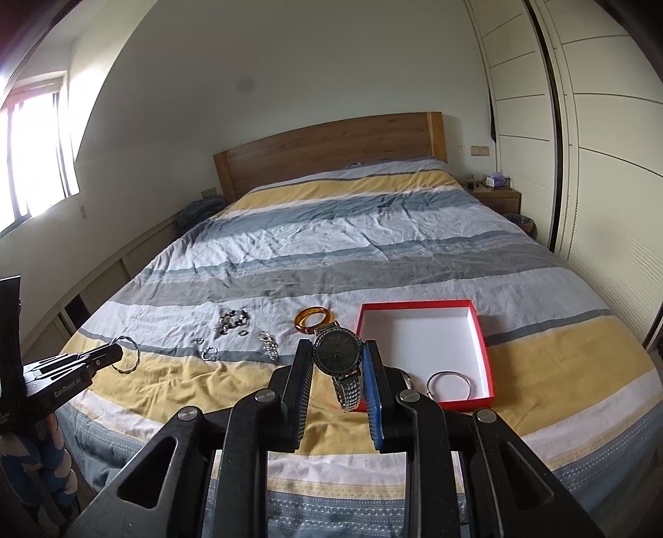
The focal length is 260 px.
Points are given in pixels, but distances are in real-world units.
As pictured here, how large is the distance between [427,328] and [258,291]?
16.84 inches

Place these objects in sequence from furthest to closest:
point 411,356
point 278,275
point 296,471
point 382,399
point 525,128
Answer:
point 525,128 > point 278,275 > point 411,356 > point 296,471 > point 382,399

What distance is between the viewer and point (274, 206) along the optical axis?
1476 millimetres

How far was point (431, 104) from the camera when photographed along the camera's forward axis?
1.517 m

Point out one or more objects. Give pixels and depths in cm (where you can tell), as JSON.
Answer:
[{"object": "red box", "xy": [479, 345], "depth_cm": 36.5}, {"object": "window", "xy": [37, 153]}, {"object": "dark-faced wristwatch", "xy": [337, 352], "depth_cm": 11.3}, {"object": "nightstand", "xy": [497, 197], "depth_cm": 148.0}]

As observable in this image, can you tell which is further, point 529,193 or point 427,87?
point 427,87

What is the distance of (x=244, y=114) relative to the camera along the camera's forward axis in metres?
1.653

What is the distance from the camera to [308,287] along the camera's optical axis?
25.02 inches

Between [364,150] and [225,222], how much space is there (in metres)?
1.117

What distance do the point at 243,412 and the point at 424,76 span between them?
2204 mm

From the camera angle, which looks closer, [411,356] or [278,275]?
[411,356]

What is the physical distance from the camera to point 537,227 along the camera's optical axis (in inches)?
51.58

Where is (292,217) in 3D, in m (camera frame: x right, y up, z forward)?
(-0.224, 0.319, 1.224)

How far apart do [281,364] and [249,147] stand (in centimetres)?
192.1

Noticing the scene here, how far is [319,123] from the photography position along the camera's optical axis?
168.0 centimetres

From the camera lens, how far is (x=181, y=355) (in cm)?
47.6

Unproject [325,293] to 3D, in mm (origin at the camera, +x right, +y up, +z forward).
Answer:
(-27, -27, 594)

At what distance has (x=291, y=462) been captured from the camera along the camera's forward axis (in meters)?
0.265
